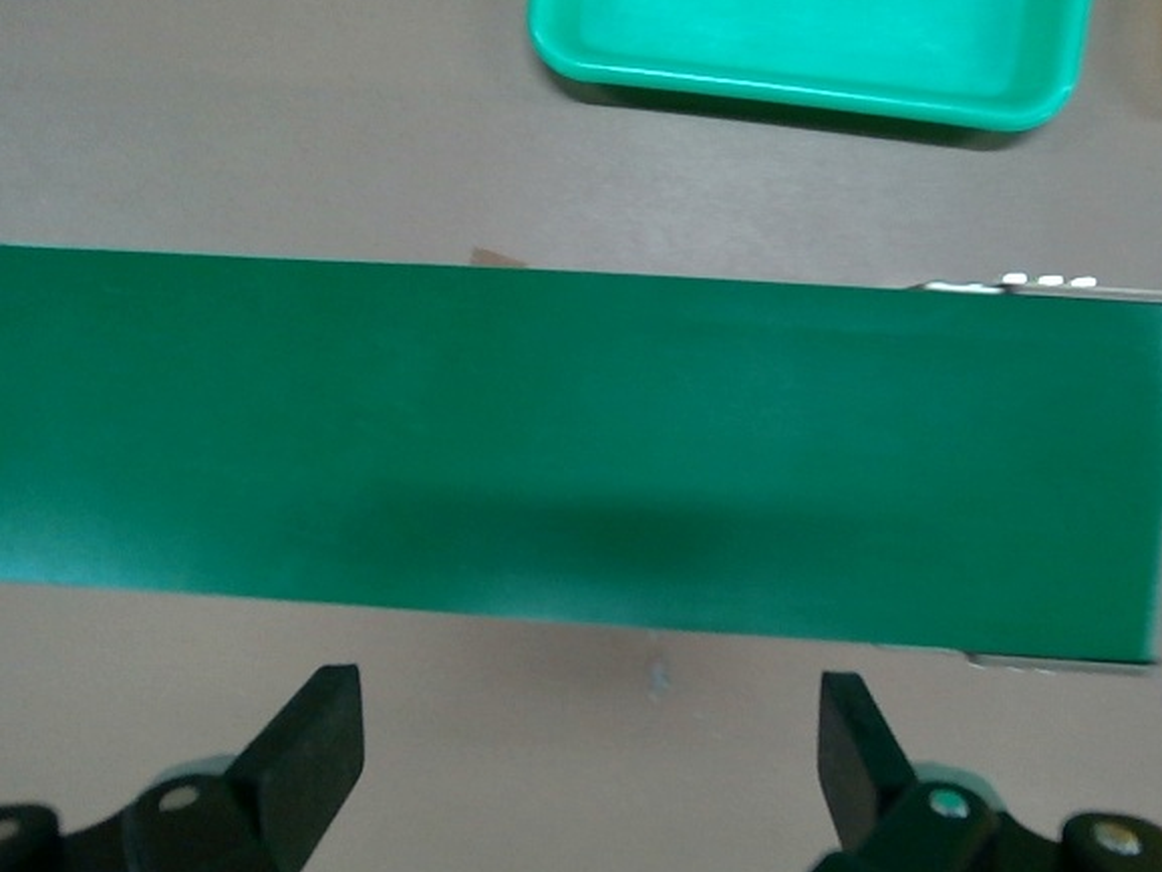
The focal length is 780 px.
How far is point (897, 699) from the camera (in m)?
0.40
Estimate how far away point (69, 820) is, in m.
0.43
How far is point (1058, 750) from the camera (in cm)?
39.8
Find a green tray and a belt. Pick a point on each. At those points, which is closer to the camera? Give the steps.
Green tray: at (806, 13), depth ≈ 37.5 cm
Belt: at (585, 448), depth ≈ 32.7 cm
Compare the depths: 32.7 < 37.5
Closer: belt
